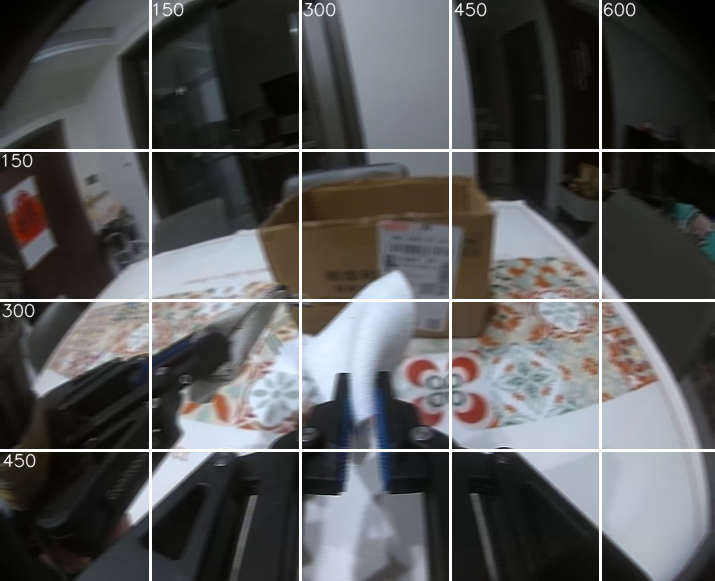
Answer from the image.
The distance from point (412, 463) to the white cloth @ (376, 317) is 7.8 cm.
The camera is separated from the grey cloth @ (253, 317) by 14.9 cm.
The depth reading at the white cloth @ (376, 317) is 13.7 cm.
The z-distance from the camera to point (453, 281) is 25.2 cm.
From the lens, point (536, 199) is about 242.3 cm away.
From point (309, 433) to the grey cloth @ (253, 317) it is 9.0 cm.
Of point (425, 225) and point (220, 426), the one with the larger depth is point (220, 426).
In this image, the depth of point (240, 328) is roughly 14.4 cm.
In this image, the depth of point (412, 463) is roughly 7.2 cm.
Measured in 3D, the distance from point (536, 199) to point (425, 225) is 310.1 cm.
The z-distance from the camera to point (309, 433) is 8.0 cm.
